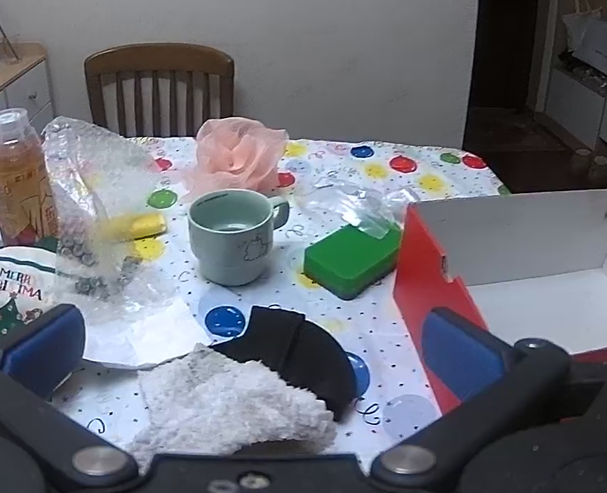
**Is the spot at pixel (476,82) at less than 20 ft from the camera? Answer yes or no.**
yes

**Say the depth of the spot at pixel (490,17). Tell me briefly.**
Depth: 9.4 ft.

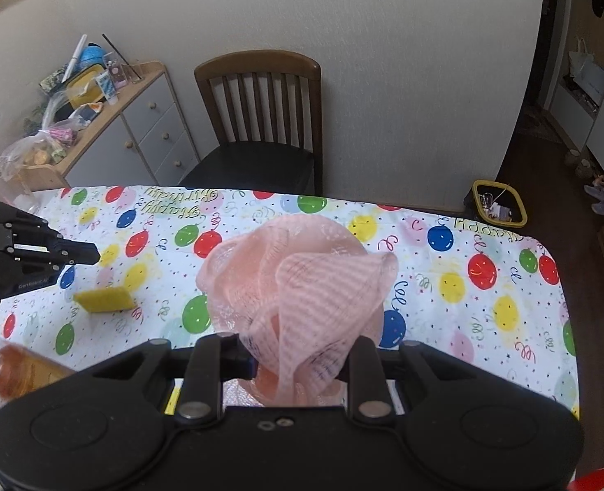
**Is the spot at pixel (404,86) at less than 5.7 ft from the camera? Answer yes or no.**
yes

**Say the depth of the spot at pixel (238,55). Tell me briefly.**
Depth: 2.7 ft.

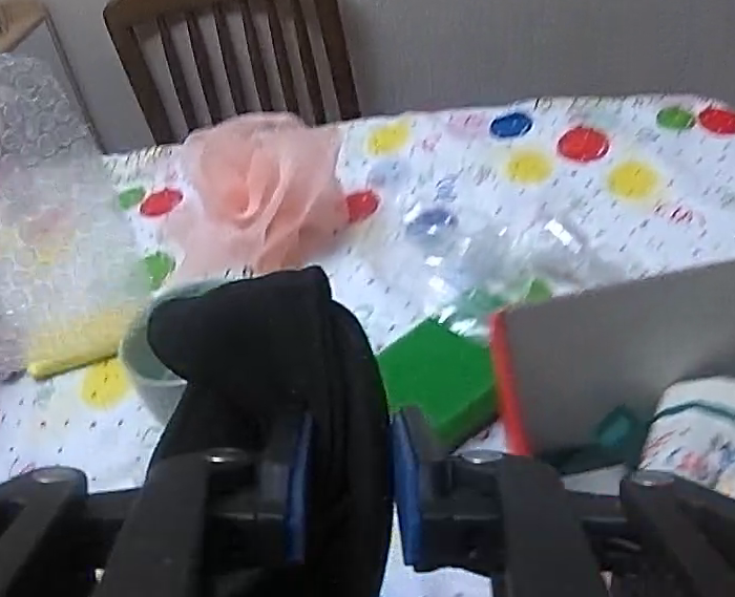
**Is the spot at pixel (488,73) at less than 2 ft from the camera? Answer yes or no.**
no

**Say the depth of the spot at pixel (21,376). Tell me briefly.**
Depth: 1.8 ft.

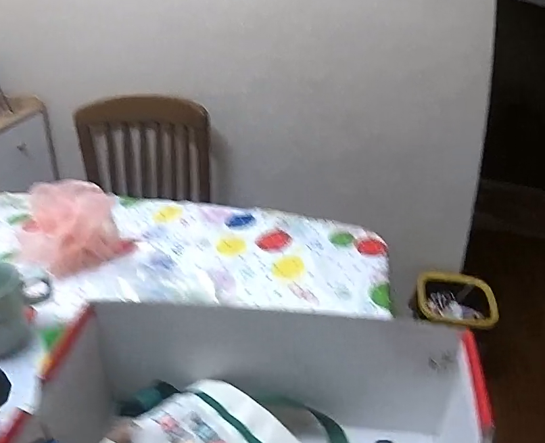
**Is the spot at pixel (358,245) at less than 1 ft from the camera? Answer yes or no.**
no

**Say the depth of the spot at pixel (218,362). Tell me briefly.**
Depth: 1.2 ft.

